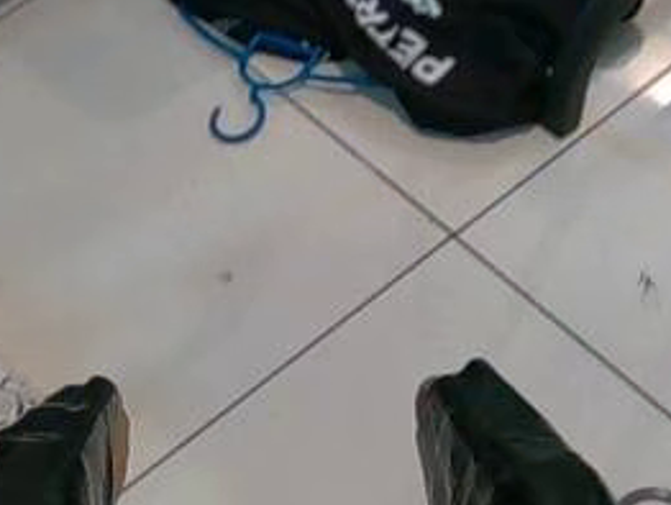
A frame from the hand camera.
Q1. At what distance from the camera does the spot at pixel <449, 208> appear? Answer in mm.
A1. Approximately 916 mm.

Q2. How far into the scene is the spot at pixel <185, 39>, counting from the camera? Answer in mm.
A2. About 1075 mm.

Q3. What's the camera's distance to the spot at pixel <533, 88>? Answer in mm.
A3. About 931 mm.

